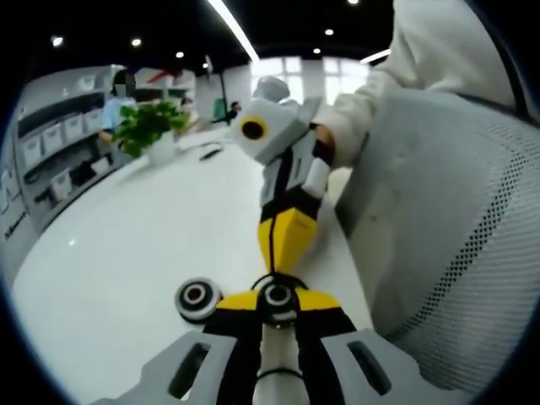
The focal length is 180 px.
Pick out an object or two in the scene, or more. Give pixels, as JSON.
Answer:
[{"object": "rubber ring", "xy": [272, 279]}]

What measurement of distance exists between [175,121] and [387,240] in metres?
0.770

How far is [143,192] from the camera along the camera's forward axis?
385 mm

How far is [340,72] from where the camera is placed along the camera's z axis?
3.647 meters

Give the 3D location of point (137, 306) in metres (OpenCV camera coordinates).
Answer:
(-0.141, 0.103, 0.123)

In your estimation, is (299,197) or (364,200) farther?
(364,200)

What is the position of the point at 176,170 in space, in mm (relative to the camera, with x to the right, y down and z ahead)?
(-314, -115, 505)

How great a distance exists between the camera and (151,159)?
0.626 m

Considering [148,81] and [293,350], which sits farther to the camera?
[148,81]

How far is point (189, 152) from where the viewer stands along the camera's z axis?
75.0cm

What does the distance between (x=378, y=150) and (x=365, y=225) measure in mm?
94

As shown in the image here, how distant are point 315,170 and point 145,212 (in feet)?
1.089

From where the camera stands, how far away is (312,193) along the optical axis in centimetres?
13.9

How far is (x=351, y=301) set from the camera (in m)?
0.126

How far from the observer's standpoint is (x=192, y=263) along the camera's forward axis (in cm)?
17.8

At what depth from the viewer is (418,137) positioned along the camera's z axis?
0.421 ft

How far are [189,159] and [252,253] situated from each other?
22.14 inches

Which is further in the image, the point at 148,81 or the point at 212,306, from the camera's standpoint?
the point at 148,81
